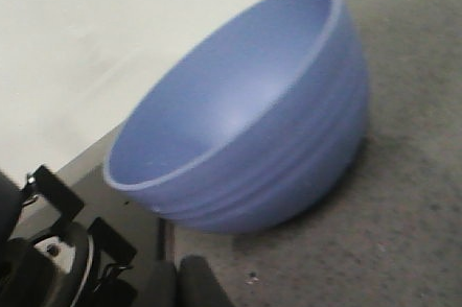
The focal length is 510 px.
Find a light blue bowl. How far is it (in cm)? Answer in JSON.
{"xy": [217, 111], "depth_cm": 33.7}
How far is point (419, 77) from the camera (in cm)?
27.3
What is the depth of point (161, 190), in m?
0.217
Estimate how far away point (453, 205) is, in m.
0.201
